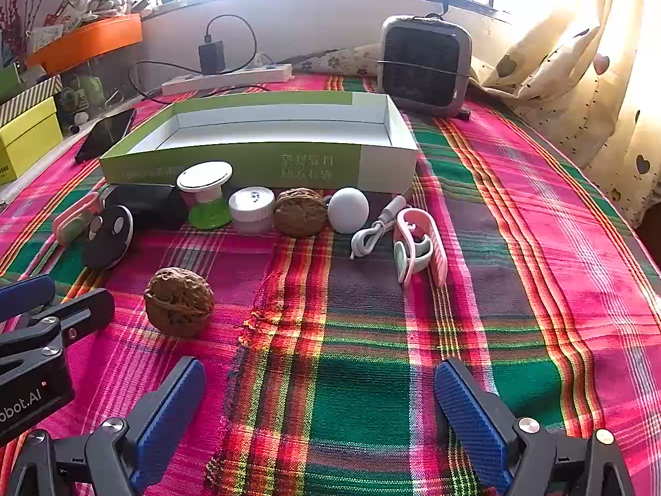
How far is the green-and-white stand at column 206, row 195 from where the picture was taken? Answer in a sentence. The green-and-white stand at column 206, row 195 is at a depth of 16.6 cm.
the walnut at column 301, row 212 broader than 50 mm Nope
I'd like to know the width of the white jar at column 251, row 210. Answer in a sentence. From the image, the width of the white jar at column 251, row 210 is estimated at 2.3 cm.
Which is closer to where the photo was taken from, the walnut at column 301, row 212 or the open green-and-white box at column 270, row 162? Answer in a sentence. Of the walnut at column 301, row 212 and the open green-and-white box at column 270, row 162, nearest the camera position is the walnut.
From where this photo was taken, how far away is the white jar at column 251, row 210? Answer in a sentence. The distance between the lens and the white jar at column 251, row 210 is 16.1 cm.
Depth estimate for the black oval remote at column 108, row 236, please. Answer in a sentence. From the viewpoint of this photo, the black oval remote at column 108, row 236 is 15.2 cm away.
